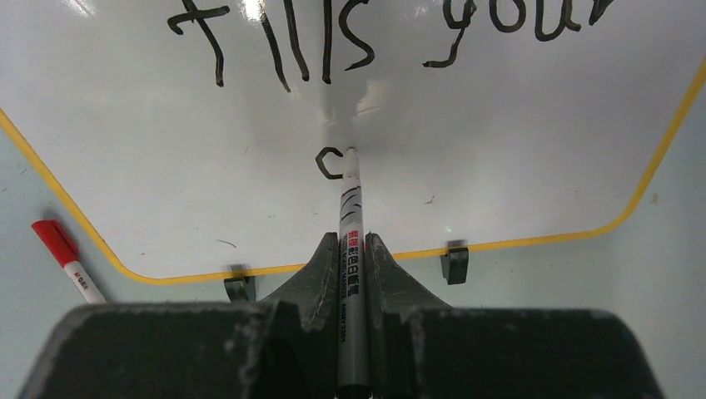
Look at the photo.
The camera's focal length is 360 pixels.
Is the spot at (x=345, y=223) nearer to the point the photo was taken from than the spot at (x=89, y=274)? Reply YES or NO. YES
Give me the direct distance from the spot at (x=304, y=278) to the spot at (x=255, y=65). around 11.6 centimetres
Q: distance between the spot at (x=231, y=104) and the spot at (x=126, y=194)? around 8.7 centimetres
Distance, the spot at (x=428, y=213) to the spot at (x=89, y=274)? around 25.8 centimetres
